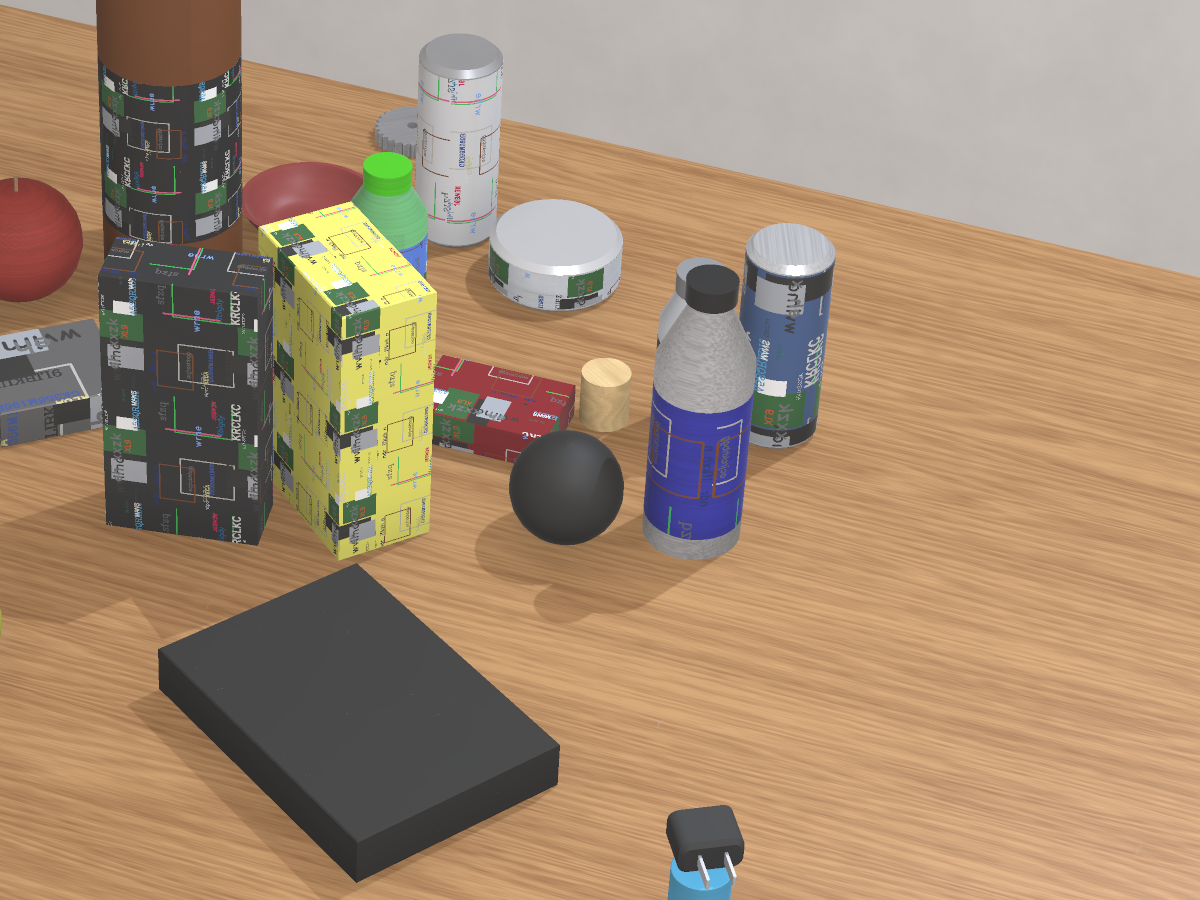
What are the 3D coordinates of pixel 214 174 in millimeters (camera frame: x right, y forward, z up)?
(-239, 2286, 170)

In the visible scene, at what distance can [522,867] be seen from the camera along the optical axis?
1931 mm

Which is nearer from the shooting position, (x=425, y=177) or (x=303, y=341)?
(x=303, y=341)

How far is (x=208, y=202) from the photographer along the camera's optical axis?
7.530ft

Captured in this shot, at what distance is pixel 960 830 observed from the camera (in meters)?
1.972

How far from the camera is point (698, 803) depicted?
1978 mm

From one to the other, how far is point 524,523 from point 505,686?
12.1 centimetres

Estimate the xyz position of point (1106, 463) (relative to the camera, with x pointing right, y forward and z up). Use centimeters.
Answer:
(30.7, 224.1, -0.8)

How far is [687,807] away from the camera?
1.975 m

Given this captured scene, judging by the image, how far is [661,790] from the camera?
1.984 meters

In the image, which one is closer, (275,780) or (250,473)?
(275,780)

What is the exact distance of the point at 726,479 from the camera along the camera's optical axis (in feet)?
6.938

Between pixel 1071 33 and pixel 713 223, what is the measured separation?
294 millimetres

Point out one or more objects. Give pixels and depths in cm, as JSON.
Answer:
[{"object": "box", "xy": [358, 720], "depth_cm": 197.1}, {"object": "bottle", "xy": [700, 423], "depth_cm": 208.5}]

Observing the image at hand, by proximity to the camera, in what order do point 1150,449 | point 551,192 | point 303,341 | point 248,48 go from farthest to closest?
1. point 248,48
2. point 551,192
3. point 1150,449
4. point 303,341

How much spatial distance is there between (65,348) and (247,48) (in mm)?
569

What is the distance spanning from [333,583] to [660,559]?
201 mm

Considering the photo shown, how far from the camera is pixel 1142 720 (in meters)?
2.052
